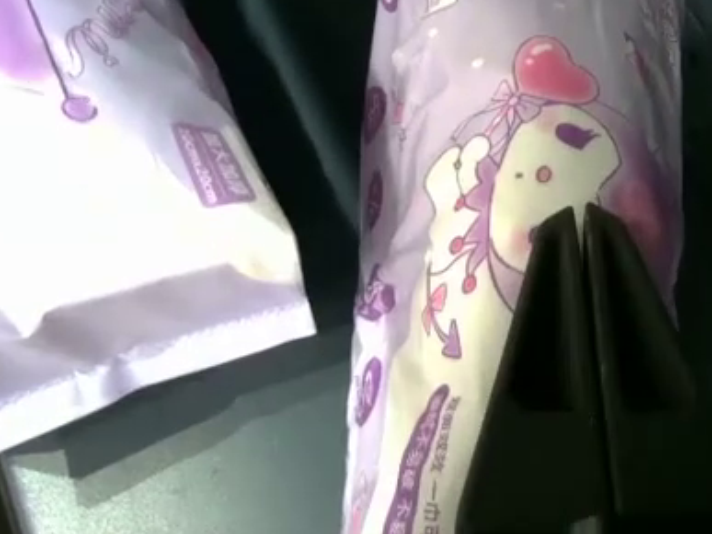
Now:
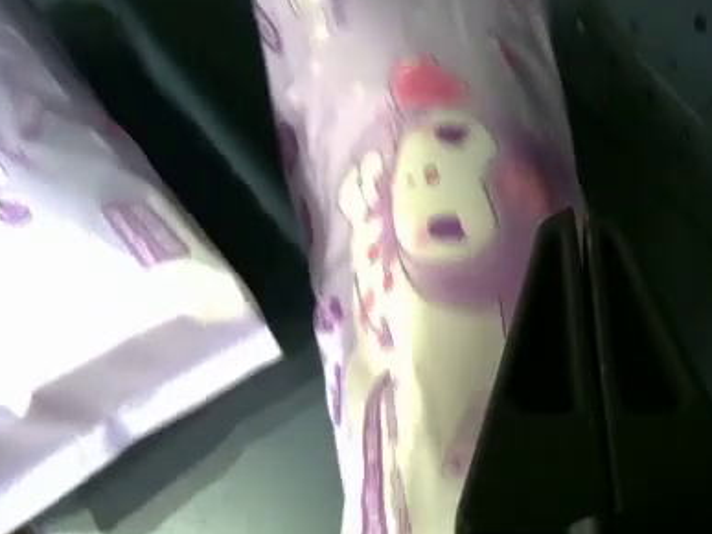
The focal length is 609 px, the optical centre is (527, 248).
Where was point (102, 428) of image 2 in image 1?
[105, 369]
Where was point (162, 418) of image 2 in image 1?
[172, 373]
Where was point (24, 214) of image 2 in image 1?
[91, 113]
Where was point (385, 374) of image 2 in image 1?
[443, 389]
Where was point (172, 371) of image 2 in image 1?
[197, 323]
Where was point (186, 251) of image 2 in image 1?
[251, 196]
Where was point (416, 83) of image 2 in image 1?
[542, 72]
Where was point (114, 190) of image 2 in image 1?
[190, 112]
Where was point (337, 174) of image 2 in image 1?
[431, 151]
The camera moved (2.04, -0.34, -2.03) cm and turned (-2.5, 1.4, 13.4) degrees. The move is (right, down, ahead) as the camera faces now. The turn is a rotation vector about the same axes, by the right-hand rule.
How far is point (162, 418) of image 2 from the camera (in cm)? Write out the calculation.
Same point in image 1: (172, 373)
Lens distortion: small
Corrected for the turn = (172, 373) rotated by (2.5, -1.4, -13.4) degrees = (192, 428)
Shift in x = 192 - 162 = 30 px
Pixels from centre = 192 - 527 = -335 px
Depth = (focal length · move right - pixels from centre · move ahead) / shift = (609 · 2.04 - (-335) · (-2.03)) / 30 = (1242.36 - 680.05) / 30 = 562.31 / 30 = 18.7 cm
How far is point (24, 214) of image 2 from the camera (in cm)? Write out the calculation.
Same point in image 1: (91, 113)
Lens distortion: small
Corrected for the turn = (91, 113) rotated by (2.5, -1.4, -13.4) degrees = (42, 192)
Shift in y = 192 - 214 = -22 px
Pixels from centre = 192 - 248 = -56 px
Depth = (focal length · move down - pixels from centre · move ahead) / shift = (609 · (-0.34) - (-56) · (-2.03)) / (-22) = (-207.06 - 113.68) / (-22) = -320.74 / (-22) = 14.6 cm
